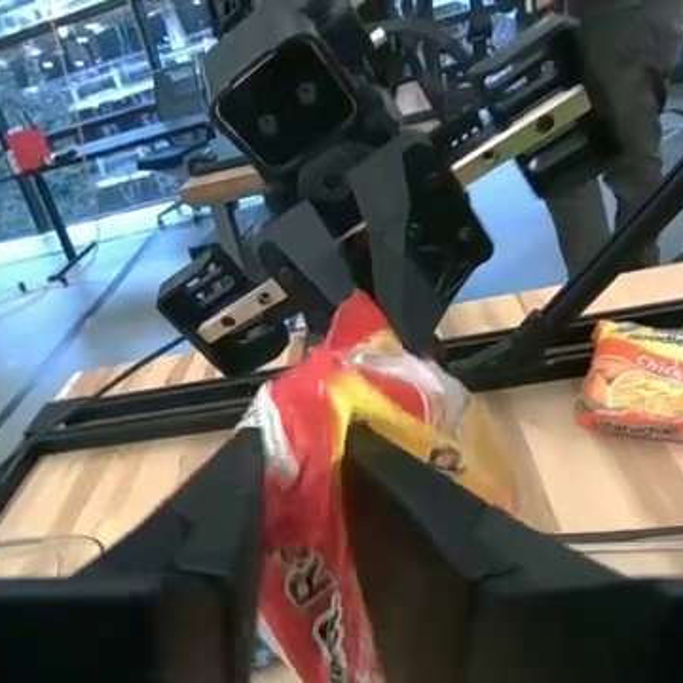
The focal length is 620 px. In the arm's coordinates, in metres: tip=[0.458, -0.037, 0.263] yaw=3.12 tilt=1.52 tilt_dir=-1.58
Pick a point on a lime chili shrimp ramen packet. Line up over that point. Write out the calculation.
Lime chili shrimp ramen packet: pixel (361, 382)
Where the gripper would land: (310, 454)
Error right in the image ~ 0.012 m
Error up in the image ~ 0.008 m
Image right, in the arm's axes = (cos(yaw), sin(yaw)) = (cos(3.12), sin(3.12)) = (-1.000, 0.022)
Image up, in the arm's axes = (-sin(yaw), cos(yaw)) = (-0.022, -1.000)
Move = error right * image right + error up * image up = 0.012 * (-1.000, 0.022) + 0.008 * (-0.022, -1.000) = (-0.012, -0.008) m
Goal = tip + move = (0.458, -0.037) + (-0.012, -0.008) = (0.446, -0.045) m
Distance to move = sqrt((-0.012)**2 + (-0.008)**2) = 0.014 m
Lined up before the move (within 0.02 m)? 0.014 < 0.02, so yes
